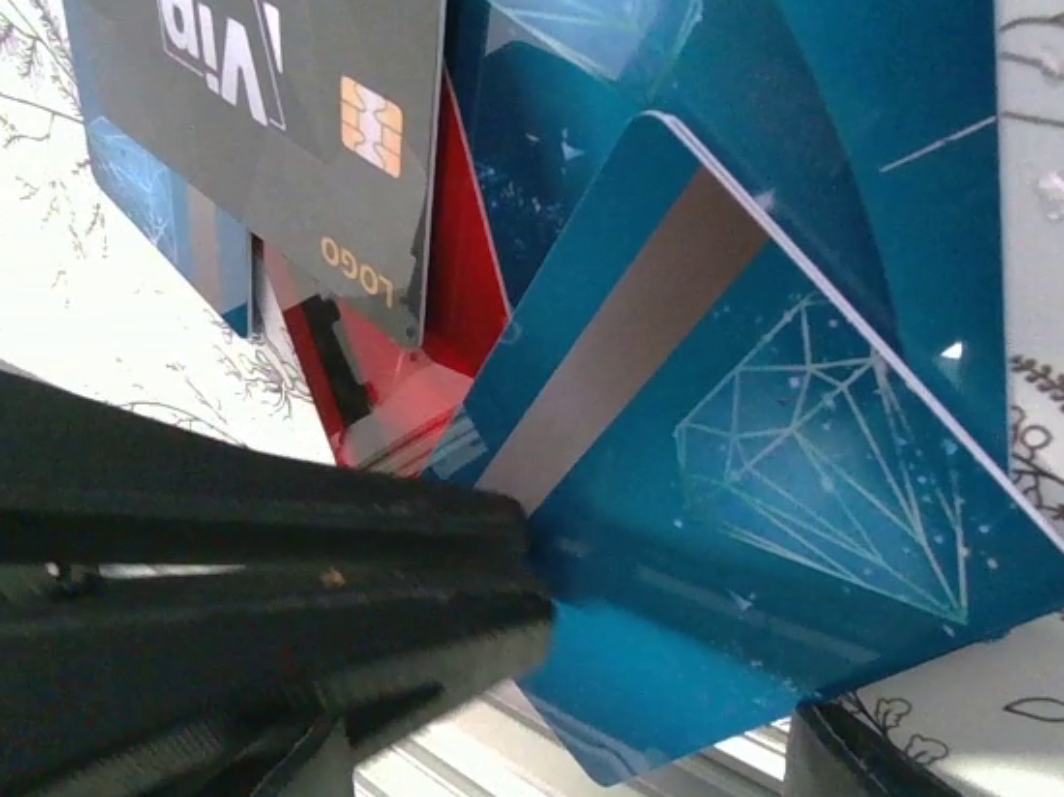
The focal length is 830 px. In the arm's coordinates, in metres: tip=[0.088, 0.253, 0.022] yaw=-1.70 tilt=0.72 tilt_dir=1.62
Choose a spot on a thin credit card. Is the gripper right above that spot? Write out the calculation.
Thin credit card: pixel (796, 540)
Going straight down, the gripper lands at: (663, 672)
Offset right in the picture ≈ 0.015 m
Offset up in the picture ≈ 0.028 m
Picture right, in the arm's axes = (cos(yaw), sin(yaw)) = (cos(-1.70), sin(-1.70)) = (-0.129, -0.992)
Picture up, in the arm's axes = (-sin(yaw), cos(yaw)) = (0.992, -0.129)
Move = offset right × picture right + offset up × picture up = 0.015 × (-0.129, -0.992) + 0.028 × (0.992, -0.129) = (0.026, -0.018) m
New position = tip + move = (0.088, 0.253) + (0.026, -0.018) = (0.114, 0.235) m
Distance to move = √(0.026² + (-0.018)²) = 0.032 m
Lined up (within 0.02 m)? 0.032 ≥ 0.02, so no
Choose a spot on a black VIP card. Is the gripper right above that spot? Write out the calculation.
Black VIP card: pixel (266, 82)
Going straight down, the gripper lands at: (663, 672)
Offset right in the picture ≈ -0.065 m
Offset up in the picture ≈ 0.065 m
Picture right, in the arm's axes = (cos(yaw), sin(yaw)) = (cos(-1.70), sin(-1.70)) = (-0.129, -0.992)
Picture up, in the arm's axes = (-sin(yaw), cos(yaw)) = (0.992, -0.129)
Move = offset right × picture right + offset up × picture up = -0.065 × (-0.129, -0.992) + 0.065 × (0.992, -0.129) = (0.073, 0.056) m
New position = tip + move = (0.088, 0.253) + (0.073, 0.056) = (0.161, 0.309) m
Distance to move = √(0.073² + 0.056²) = 0.092 m
Lined up (within 0.02 m)? 0.092 ≥ 0.02, so no
